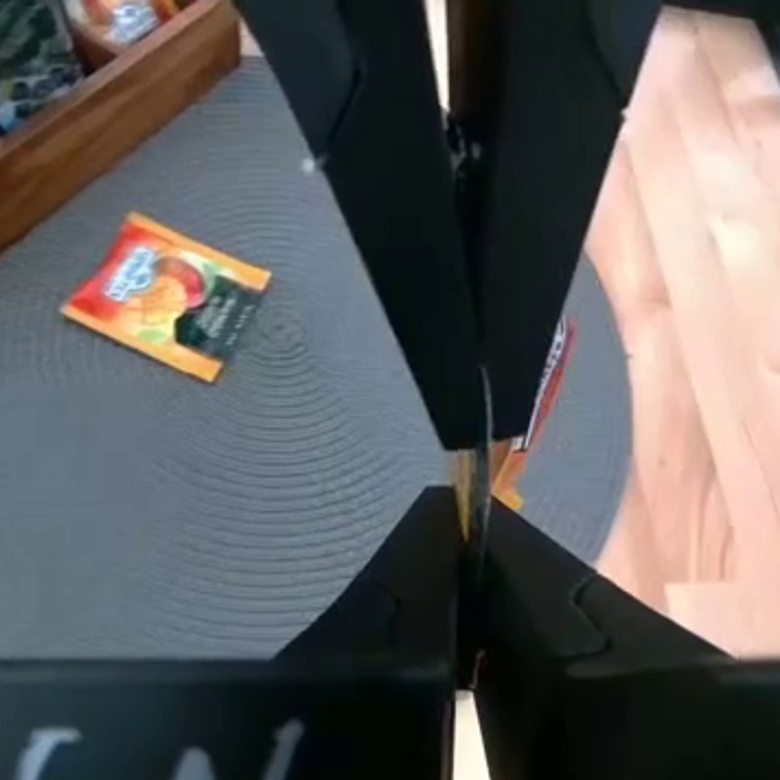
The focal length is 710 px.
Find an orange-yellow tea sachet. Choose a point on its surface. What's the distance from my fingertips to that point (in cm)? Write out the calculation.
Where the fingertips would meet: pixel (459, 524), depth ≈ 11.0 cm
Orange-yellow tea sachet: pixel (171, 296), depth ≈ 33.6 cm
Ahead = object depth − fingertip depth = 33.6 − 11.0 = 22.6 cm
Right of the fingertips ≈ -11.5 cm
Down from the fingertips ≈ -6.8 cm
Distance = √(ahead² + right² + down²) = √(22.6² + (-11.5)² + (-6.8)²) = 26.3 cm
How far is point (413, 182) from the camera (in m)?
0.065
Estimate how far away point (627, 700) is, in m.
0.048
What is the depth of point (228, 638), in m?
0.282
